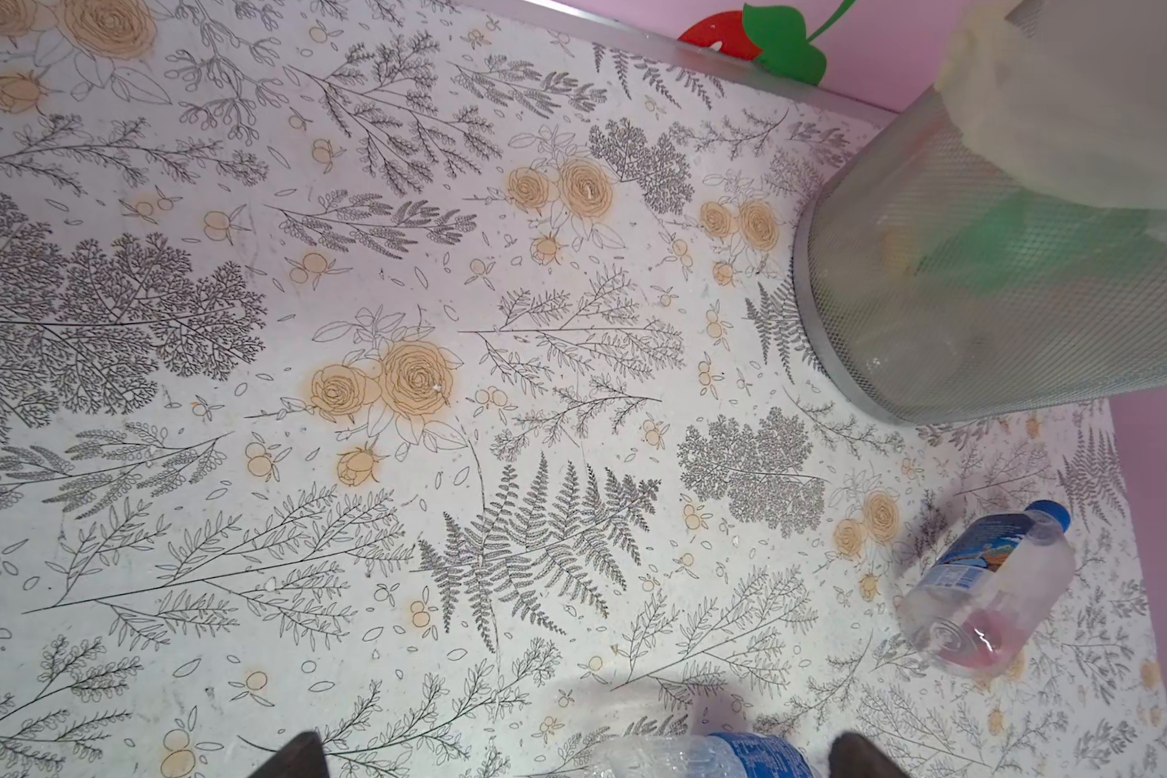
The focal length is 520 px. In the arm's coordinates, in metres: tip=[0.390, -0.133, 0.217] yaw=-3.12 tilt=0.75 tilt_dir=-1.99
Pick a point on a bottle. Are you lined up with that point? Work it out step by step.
Bottle: pixel (1001, 575)
Spot straight below the gripper: (449, 631)
Error right in the image ≈ 0.379 m
Error up in the image ≈ 0.025 m
Image right, in the arm's axes = (cos(yaw), sin(yaw)) = (cos(-3.12), sin(-3.12)) = (-1.000, -0.022)
Image up, in the arm's axes = (-sin(yaw), cos(yaw)) = (0.022, -1.000)
Move = error right × image right + error up × image up = 0.379 × (-1.000, -0.022) + 0.025 × (0.022, -1.000) = (-0.378, -0.033) m
Target = tip + move = (0.390, -0.133) + (-0.378, -0.033) = (0.012, -0.166) m
Length of the move = √((-0.378)² + (-0.033)²) = 0.379 m
Lined up (within 0.02 m)? 0.379 ≥ 0.02, so no
